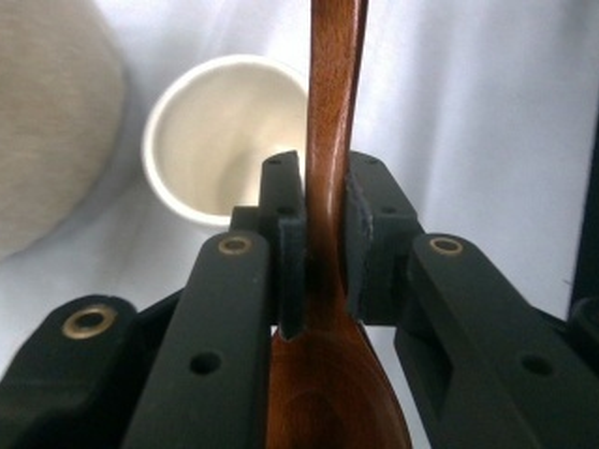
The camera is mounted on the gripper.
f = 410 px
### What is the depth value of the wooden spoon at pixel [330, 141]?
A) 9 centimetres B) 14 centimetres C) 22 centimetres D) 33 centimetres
A

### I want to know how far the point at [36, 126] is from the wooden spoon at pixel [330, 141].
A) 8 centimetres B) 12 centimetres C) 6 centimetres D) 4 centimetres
B

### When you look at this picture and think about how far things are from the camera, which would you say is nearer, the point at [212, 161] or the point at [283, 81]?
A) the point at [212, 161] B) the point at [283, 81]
B

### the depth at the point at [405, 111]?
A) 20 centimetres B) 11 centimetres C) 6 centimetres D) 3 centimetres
A

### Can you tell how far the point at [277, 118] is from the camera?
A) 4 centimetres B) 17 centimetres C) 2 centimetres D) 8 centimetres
B

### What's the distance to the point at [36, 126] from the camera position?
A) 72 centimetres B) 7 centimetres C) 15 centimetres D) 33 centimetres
C

